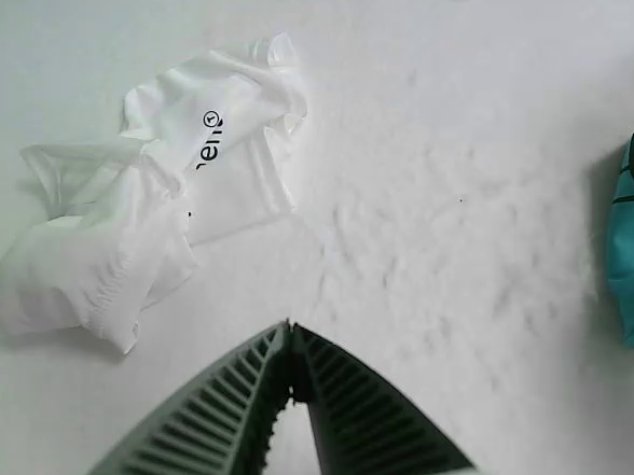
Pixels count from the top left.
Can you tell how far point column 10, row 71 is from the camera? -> Around 0.42 m.
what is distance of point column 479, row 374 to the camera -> Somewhere near 0.28 m.
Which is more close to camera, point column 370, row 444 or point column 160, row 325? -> Point column 370, row 444 is closer.
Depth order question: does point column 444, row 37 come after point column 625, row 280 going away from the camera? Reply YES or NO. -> YES
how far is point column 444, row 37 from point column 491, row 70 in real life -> I'd say 0.04 m.
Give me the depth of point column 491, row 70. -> Approximately 0.34 m.
